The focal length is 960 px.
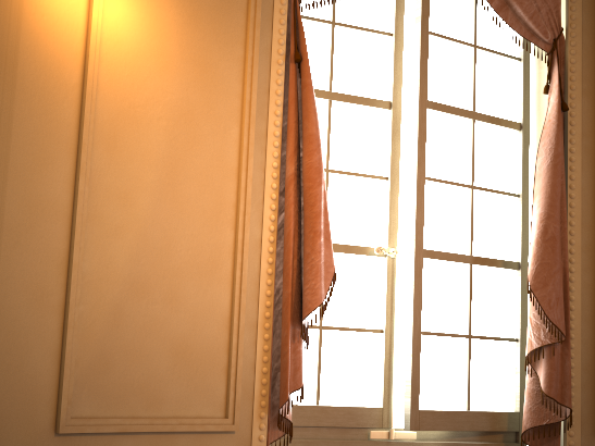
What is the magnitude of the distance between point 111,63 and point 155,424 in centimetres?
117

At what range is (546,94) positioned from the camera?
413 cm

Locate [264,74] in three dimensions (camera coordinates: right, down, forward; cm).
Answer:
(-12, -54, 352)

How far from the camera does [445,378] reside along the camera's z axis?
155 inches

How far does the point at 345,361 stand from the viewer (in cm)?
384

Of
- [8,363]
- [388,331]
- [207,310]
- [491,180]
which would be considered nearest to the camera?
[8,363]

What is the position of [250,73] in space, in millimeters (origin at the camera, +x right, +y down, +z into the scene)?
(-169, -537, 3461)

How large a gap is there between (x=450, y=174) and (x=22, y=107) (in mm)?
1916

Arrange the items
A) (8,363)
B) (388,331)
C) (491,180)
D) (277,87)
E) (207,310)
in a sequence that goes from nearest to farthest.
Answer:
(8,363) → (207,310) → (277,87) → (388,331) → (491,180)

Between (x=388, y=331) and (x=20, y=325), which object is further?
(x=388, y=331)

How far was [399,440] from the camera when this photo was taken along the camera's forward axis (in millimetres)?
3883

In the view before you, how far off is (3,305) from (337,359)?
152 cm

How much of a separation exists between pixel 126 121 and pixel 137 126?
5cm

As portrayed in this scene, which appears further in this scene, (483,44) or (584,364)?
(483,44)

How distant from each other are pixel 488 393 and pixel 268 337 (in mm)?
1150

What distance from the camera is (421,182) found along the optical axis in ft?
12.9

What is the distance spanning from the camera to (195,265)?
10.7 feet

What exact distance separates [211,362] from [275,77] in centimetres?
107

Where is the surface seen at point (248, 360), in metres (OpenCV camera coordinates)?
(-0.17, 0.48, 3.37)

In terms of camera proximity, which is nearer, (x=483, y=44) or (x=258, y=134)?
(x=258, y=134)

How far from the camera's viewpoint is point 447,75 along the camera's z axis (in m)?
4.09

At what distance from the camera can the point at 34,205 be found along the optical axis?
282 centimetres

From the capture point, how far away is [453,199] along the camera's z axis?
4.04 metres
